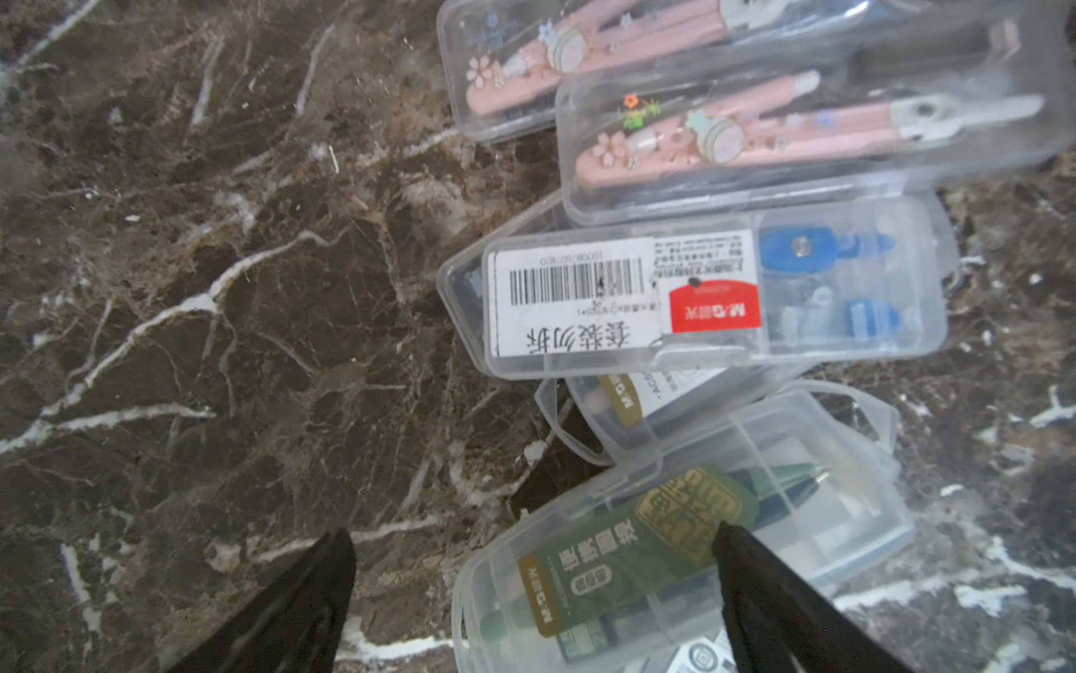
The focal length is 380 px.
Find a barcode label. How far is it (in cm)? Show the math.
Pixel: (614, 276)
Endpoints: (509, 288), (643, 275)
Span in the image = √((643 - 509)² + (288 - 275)²) = 135 px
Real span ≈ 3.9 cm
Depth = focal length × real span / span in the image = 380 × 3.9 / 135 = 11.0 cm
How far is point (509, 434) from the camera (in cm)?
14.6
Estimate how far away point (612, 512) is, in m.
0.113
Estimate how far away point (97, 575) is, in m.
0.164
